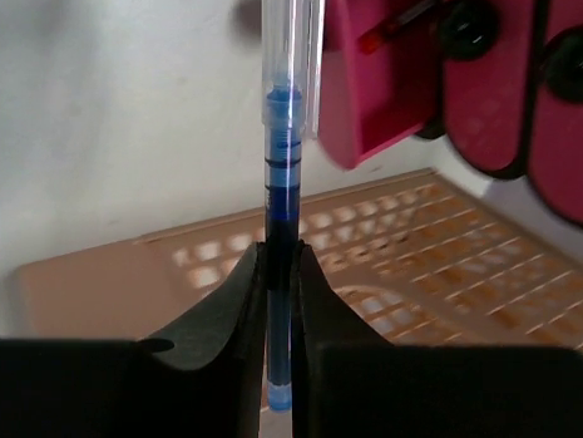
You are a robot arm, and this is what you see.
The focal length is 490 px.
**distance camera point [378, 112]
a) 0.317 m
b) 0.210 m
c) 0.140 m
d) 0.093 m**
a)

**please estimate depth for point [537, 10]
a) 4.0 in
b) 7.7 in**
b)

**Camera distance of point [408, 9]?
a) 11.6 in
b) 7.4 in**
a)

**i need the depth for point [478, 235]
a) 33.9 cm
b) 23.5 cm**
a)

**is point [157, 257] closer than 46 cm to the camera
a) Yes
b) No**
a)

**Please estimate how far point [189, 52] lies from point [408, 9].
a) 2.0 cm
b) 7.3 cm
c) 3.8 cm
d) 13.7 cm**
d)

